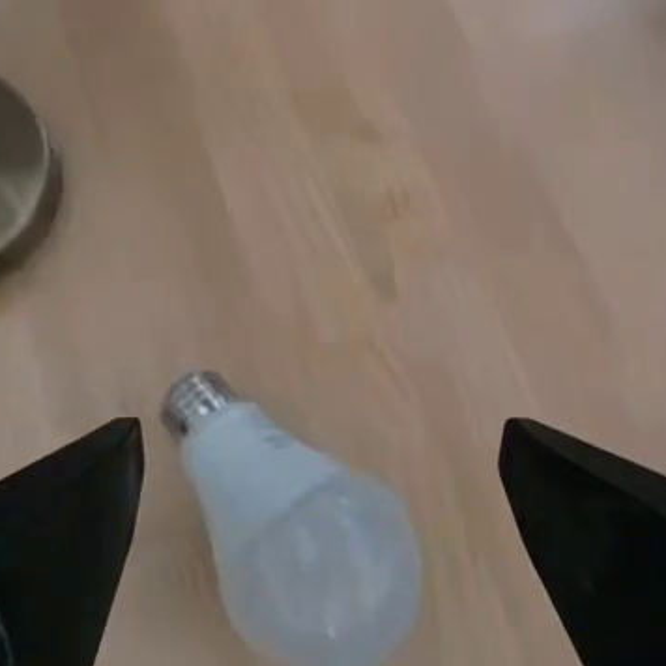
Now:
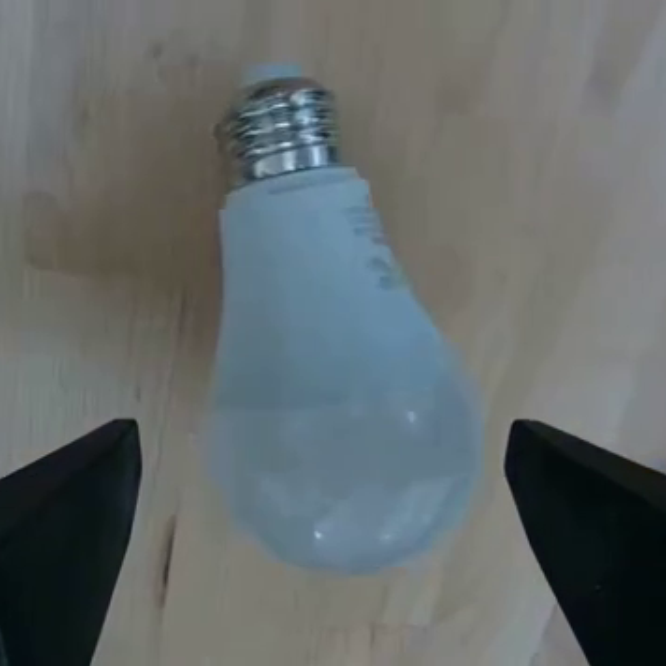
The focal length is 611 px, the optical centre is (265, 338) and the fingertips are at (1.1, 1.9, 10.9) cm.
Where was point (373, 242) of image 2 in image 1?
[265, 428]
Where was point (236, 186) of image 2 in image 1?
[181, 438]
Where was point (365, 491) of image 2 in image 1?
[338, 585]
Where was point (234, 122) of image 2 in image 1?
[168, 410]
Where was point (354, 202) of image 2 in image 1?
[244, 412]
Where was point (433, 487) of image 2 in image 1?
[380, 562]
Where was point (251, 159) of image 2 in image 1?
[182, 421]
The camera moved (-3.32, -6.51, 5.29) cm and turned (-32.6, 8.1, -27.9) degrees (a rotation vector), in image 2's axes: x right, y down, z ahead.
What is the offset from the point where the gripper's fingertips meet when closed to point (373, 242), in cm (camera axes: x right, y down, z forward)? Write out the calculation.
Match in image 1: (265, 428)
Lens distortion: small
Without the rotation = (265, 428) rotated by (32.6, -8.1, 27.9) degrees = (220, 42)
Disparity in y = 42 - 242 = -200 px
Pixels from centre = 42 - 338 = -296 px
Depth = (focal length · move down - pixels from centre · move ahead) / disparity = (611 · (-6.51) - (-296) · 5.29) / (-200) = (-3977.61 - (-1565.84)) / (-200) = -2411.77 / (-200) = 12.1 cm
Right of the camera = (x - centre x) · depth / focal length = (373 - 265) · 12.1 / 611 = 2.1 cm
Down from the camera = (y - centre y) · depth / focal length = (242 - 338) · 12.1 / 611 = -1.9 cm
From the fingertips = (right, down, depth) - fingertips = (2.1, -1.9, 12.1) - (1.1, 1.9, 10.9) = (1.0, -3.8, 1.2) cm
Between the fingers? no
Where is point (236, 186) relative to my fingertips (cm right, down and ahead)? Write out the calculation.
Match in image 1: (181, 438)
Lens distortion: small
Without the rotation = (181, 438) rotated by (32.6, -8.1, 27.9) degrees = (129, 2)
Disparity in y = 2 - 186 = -184 px
Pixels from centre = 2 - 338 = -336 px
Depth = (focal length · move down - pixels from centre · move ahead) / disparity = (611 · (-6.51) - (-336) · 5.29) / (-184) = (-3977.61 - (-1777.44)) / (-184) = -2200.17 / (-184) = 12.0 cm
Right of the camera = (x - centre x) · depth / focal length = (236 - 265) · 12.0 / 611 = -0.6 cm
Down from the camera = (y - centre y) · depth / focal length = (186 - 338) · 12.0 / 611 = -3.0 cm
From the fingertips = (right, down, depth) - fingertips = (-0.6, -3.0, 12.0) - (1.1, 1.9, 10.9) = (-1.7, -4.9, 1.1) cm
Between the fingers? no
